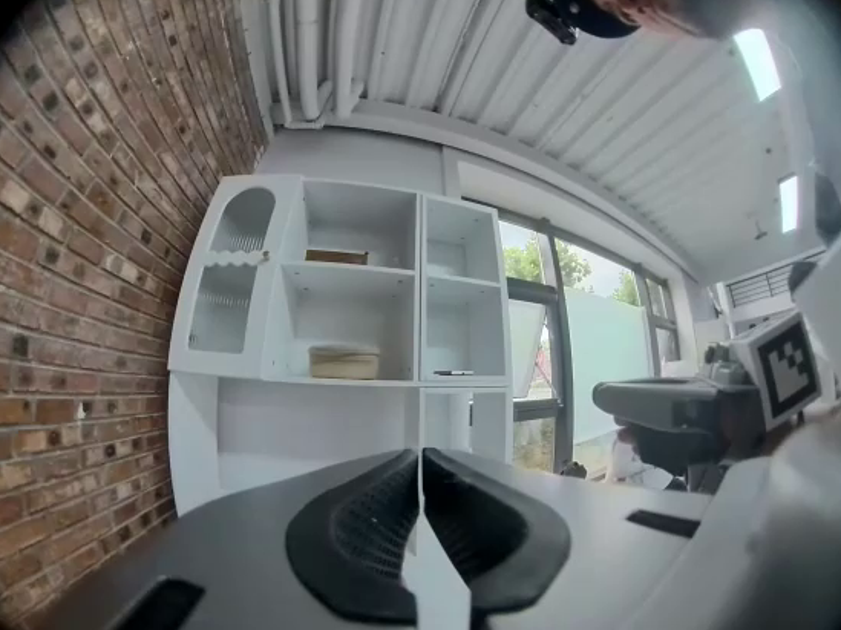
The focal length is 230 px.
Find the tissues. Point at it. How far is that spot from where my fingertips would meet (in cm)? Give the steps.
Where the fingertips would meet: at (437, 449), depth ≈ 11.0 cm
Tissues: at (345, 362), depth ≈ 62.7 cm
Forward = object depth − fingertip depth = 62.7 − 11.0 = 51.7 cm
Right of the fingertips ≈ -22.2 cm
Down from the fingertips ≈ 0.1 cm
Total distance = √(forward² + right² + down²) = √(51.7² + (-22.2)² + 0.1²) = 56.3 cm
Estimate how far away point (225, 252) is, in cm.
51.2
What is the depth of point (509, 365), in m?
0.69
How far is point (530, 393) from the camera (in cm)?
155.3
